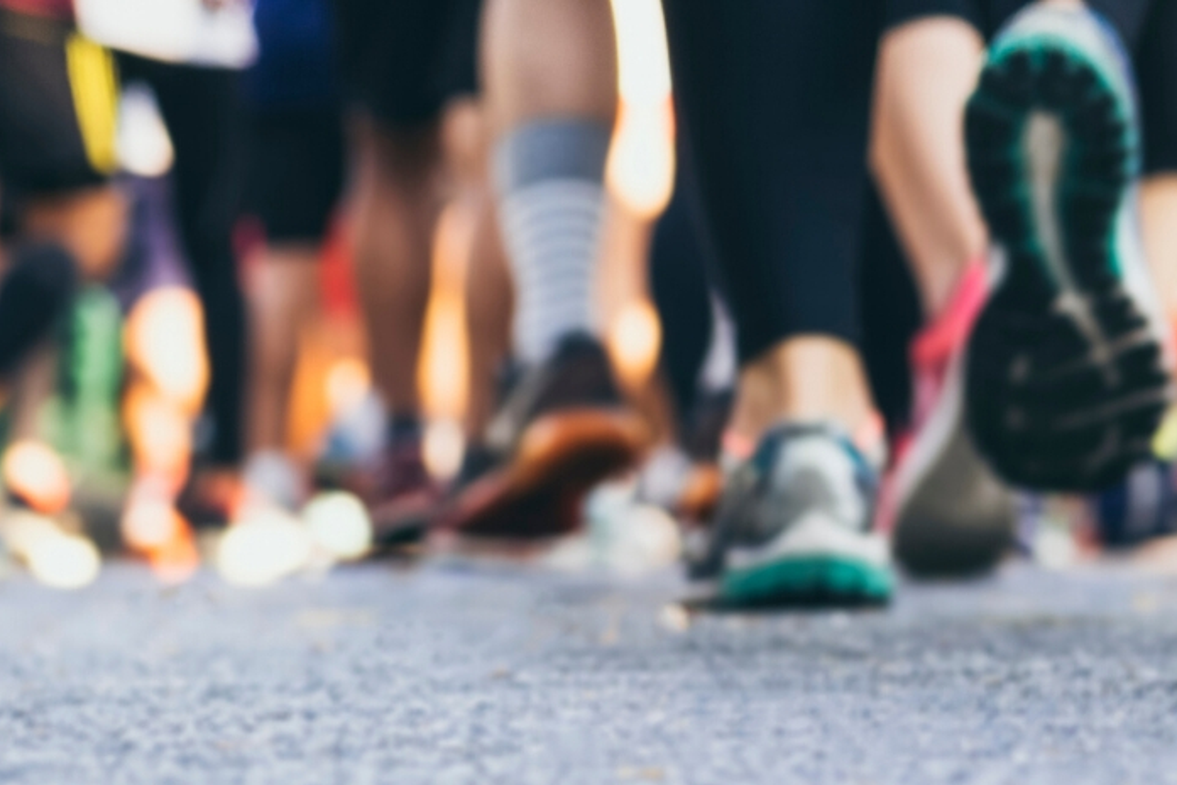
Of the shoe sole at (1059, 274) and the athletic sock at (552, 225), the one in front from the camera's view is the shoe sole.
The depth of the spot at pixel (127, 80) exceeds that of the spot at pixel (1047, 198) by 1.36 m.
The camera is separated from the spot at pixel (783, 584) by 1.85 m.
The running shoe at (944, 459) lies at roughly 2.04 m from the camera.
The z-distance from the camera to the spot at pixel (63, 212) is 3.17 m.
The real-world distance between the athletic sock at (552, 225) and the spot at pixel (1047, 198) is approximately 0.73 m.
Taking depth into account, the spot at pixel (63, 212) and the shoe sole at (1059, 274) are 1.59 m apart.
